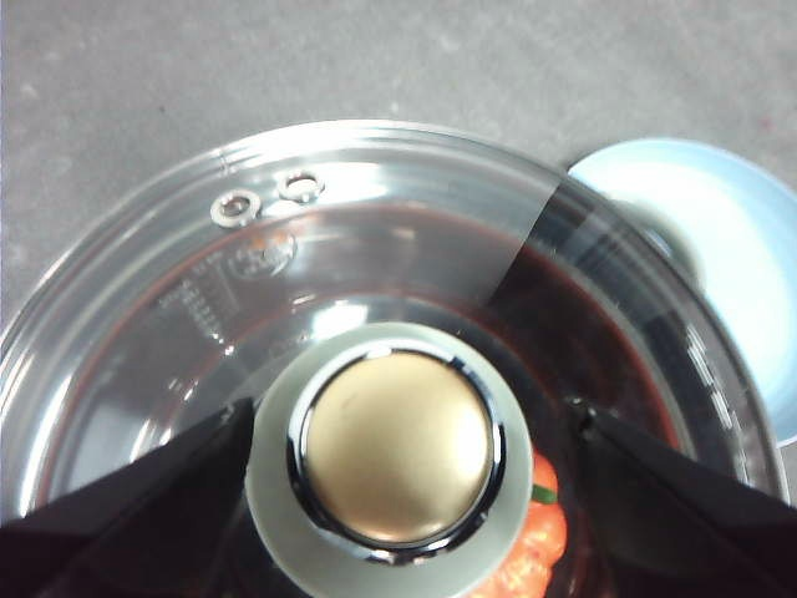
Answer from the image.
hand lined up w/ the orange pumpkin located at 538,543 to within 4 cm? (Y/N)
N.

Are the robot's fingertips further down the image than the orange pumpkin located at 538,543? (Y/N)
N.

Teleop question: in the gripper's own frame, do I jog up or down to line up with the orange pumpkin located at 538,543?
Shift down.

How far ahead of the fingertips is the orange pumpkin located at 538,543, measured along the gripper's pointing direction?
45 mm ahead.

